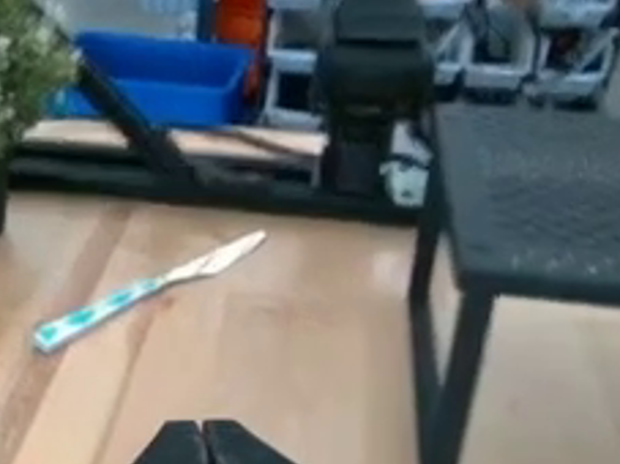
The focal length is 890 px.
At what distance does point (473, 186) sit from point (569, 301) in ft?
0.310

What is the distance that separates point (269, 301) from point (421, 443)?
16.9 centimetres

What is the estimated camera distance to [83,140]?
2.638 feet

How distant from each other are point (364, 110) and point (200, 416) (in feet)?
1.008

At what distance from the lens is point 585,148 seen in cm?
54.7

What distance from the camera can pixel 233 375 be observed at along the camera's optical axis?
1.781 ft

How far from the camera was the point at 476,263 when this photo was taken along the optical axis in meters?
0.413

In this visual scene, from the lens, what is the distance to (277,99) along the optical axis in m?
2.500

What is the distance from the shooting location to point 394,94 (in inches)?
27.59

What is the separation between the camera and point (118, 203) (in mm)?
742

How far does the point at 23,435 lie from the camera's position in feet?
1.535

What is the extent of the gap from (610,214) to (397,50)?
26.3 cm

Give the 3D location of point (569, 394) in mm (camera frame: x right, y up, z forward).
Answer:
(151, -99, 568)

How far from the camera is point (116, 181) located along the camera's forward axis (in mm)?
740

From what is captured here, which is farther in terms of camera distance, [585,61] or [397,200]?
[585,61]

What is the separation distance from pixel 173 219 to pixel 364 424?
280 millimetres

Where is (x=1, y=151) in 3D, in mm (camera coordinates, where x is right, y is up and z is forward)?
(-212, 57, 583)

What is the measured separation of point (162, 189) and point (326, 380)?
26.6cm

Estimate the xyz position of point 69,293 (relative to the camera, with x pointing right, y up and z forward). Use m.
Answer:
(-0.170, -0.043, 0.605)
